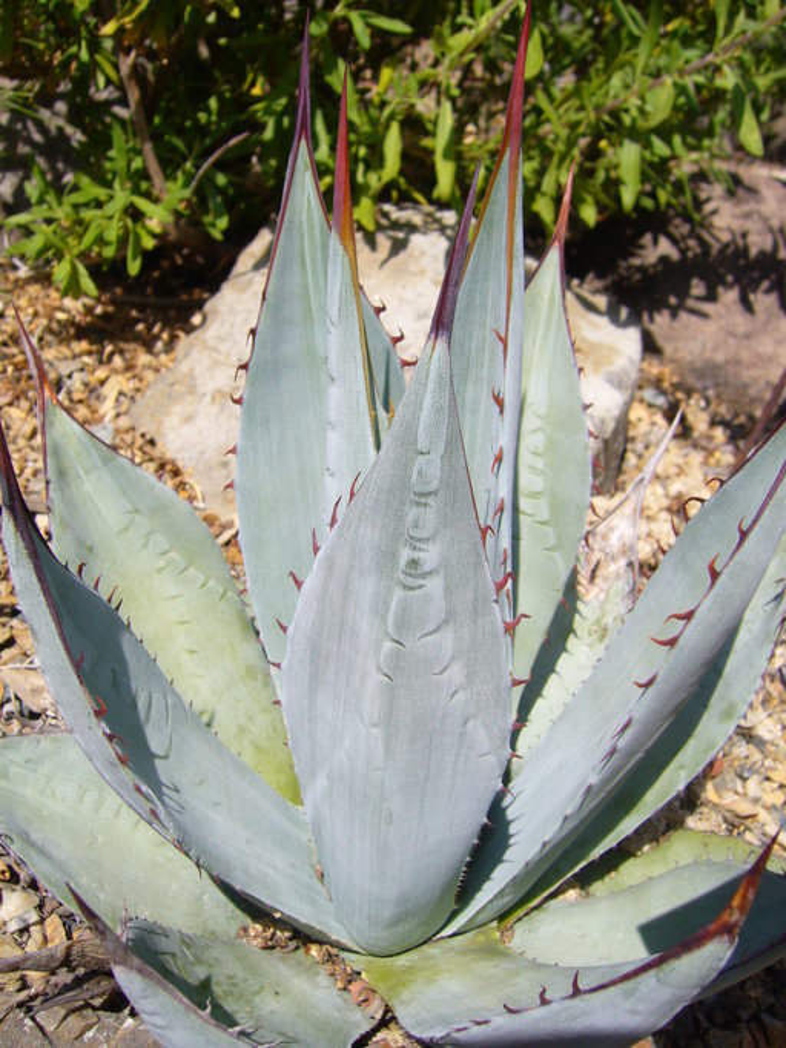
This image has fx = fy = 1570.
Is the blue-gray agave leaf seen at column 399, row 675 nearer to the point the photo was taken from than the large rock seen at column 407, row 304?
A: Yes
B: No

A

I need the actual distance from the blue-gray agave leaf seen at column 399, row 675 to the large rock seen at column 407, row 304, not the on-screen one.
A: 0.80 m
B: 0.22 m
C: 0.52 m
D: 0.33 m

C

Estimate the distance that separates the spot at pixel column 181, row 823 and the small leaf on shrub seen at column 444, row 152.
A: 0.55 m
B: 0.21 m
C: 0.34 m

A

